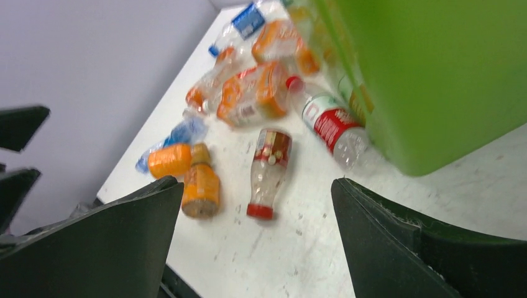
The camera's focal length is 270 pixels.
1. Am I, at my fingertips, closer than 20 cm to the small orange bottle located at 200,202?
No
